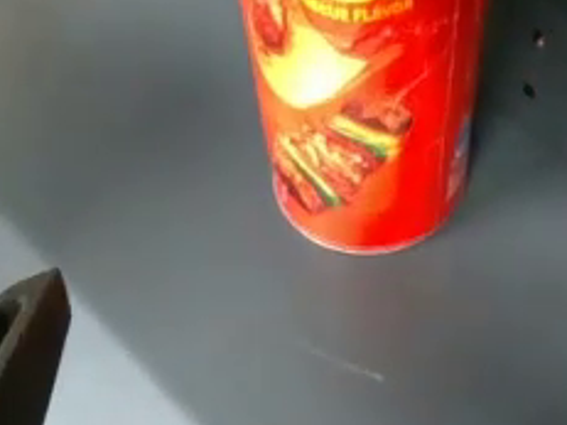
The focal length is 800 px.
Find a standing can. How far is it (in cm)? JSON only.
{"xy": [364, 52], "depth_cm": 19.0}
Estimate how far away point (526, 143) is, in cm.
29.0
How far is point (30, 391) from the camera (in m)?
0.106
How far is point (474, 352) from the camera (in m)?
0.260
